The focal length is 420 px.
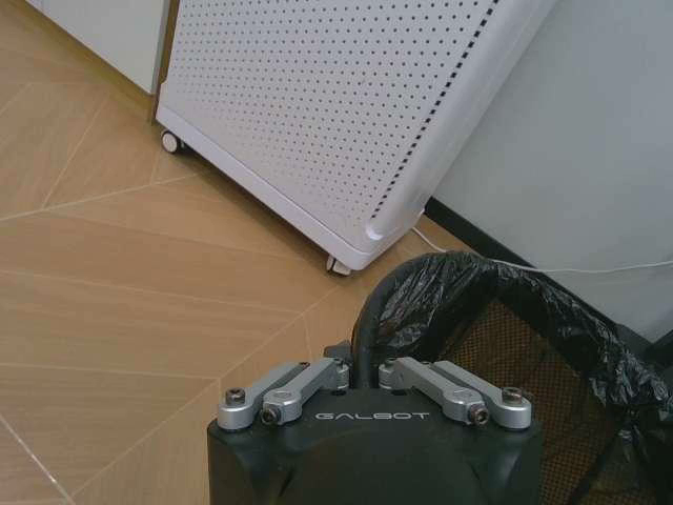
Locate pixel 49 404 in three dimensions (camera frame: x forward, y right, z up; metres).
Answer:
(0.447, -0.314, -0.158)

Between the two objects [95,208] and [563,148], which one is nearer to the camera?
[95,208]

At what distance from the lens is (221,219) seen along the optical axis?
2.662 feet

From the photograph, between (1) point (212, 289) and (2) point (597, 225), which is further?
(2) point (597, 225)

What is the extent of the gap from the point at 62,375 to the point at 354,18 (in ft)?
1.99

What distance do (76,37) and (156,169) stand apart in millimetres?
427

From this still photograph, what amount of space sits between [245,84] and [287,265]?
13.18 inches

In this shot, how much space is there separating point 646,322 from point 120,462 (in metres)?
1.14

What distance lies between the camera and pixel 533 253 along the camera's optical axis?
1.09 m

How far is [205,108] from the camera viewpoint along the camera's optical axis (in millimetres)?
800

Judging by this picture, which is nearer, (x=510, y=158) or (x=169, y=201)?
(x=169, y=201)

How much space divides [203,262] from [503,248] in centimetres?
79.5

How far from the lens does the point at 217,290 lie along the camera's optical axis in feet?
2.19

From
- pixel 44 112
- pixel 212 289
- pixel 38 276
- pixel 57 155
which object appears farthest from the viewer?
pixel 44 112

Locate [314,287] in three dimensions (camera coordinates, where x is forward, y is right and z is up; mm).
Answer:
(773, -43, -54)

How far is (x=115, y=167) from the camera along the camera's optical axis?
2.601ft

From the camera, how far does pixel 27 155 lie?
719mm

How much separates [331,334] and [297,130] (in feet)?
1.16

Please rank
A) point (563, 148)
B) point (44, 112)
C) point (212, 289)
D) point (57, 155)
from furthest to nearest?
point (563, 148)
point (44, 112)
point (57, 155)
point (212, 289)

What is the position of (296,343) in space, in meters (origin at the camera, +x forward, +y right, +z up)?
(0.655, -0.067, -0.133)

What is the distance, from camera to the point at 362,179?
2.243ft

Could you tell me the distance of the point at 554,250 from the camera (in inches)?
41.88

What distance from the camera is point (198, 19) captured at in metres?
0.74
